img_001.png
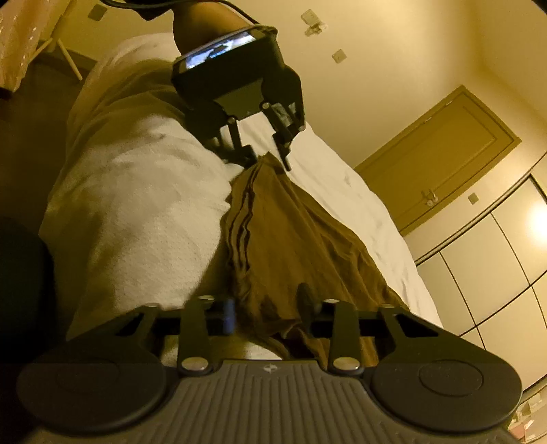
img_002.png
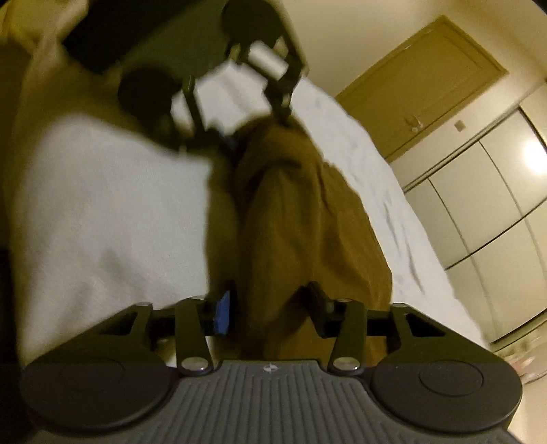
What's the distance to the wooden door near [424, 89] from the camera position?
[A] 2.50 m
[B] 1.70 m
B
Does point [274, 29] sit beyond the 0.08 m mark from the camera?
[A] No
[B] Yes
B
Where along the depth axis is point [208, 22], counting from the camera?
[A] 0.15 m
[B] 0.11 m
B
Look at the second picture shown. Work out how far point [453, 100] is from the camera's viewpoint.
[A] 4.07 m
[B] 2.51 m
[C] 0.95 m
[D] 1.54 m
D
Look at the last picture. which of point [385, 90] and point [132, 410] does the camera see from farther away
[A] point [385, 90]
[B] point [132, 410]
A
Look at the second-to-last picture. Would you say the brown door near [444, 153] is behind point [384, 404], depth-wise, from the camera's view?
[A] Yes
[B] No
A
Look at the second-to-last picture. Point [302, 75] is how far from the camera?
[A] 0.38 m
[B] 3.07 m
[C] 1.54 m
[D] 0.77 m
C
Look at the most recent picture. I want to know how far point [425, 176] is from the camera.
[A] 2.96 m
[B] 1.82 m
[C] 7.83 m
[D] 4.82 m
B
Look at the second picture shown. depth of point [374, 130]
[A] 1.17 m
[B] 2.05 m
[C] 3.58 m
B
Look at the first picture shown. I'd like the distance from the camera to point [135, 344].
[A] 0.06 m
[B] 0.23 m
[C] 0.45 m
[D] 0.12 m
A
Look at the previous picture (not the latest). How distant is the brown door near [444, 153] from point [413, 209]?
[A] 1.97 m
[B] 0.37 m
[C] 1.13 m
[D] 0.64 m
D
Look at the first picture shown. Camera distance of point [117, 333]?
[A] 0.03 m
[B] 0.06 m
B
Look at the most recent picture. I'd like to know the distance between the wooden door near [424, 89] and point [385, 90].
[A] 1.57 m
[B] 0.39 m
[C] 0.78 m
B
